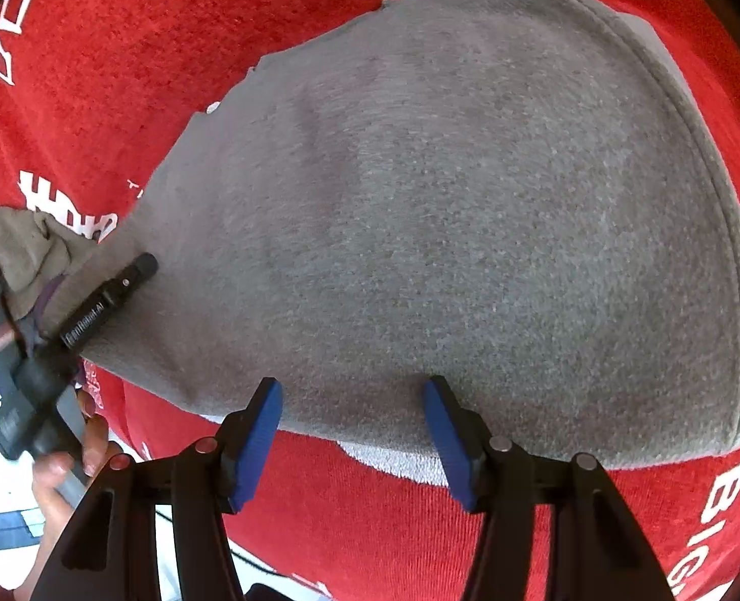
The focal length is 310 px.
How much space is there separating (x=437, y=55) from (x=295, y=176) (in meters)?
0.110

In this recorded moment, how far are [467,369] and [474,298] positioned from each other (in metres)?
0.027

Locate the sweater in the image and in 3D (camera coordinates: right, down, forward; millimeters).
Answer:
[461,214], at (38, -35, 120)

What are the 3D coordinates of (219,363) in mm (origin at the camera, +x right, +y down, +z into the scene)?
(-88, 37, 164)

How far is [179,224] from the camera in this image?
0.205m

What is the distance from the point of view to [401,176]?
0.432 feet

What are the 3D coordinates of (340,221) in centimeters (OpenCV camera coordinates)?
(-1.4, -3.7, 14.3)

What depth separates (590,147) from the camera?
95 millimetres

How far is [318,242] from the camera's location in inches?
5.83

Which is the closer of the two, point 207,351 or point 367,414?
point 367,414

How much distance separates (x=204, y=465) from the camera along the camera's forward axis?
0.211ft

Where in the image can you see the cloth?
(132, 37)

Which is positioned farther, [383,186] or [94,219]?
[94,219]

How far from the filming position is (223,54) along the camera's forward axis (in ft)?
0.593

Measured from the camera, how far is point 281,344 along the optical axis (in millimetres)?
151

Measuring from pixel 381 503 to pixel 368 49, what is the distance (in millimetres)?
266

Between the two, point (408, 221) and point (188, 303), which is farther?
point (188, 303)

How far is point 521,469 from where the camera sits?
65 mm

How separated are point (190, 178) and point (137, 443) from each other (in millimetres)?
423
